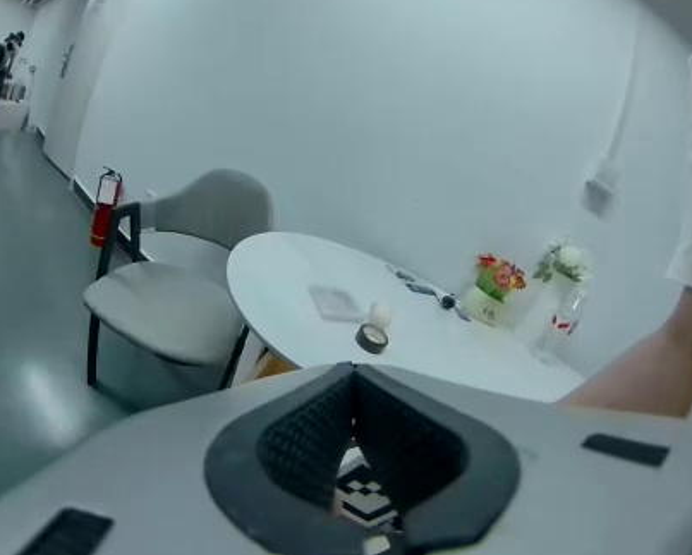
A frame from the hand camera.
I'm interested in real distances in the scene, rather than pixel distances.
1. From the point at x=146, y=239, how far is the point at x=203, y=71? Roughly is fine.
~93 cm
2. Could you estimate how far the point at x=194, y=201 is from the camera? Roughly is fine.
~82 cm
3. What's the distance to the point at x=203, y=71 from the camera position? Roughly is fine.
~90 cm
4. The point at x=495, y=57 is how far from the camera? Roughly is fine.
~59 cm
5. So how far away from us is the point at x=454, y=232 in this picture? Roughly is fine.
~79 cm
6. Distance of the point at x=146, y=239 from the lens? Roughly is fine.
~121 cm
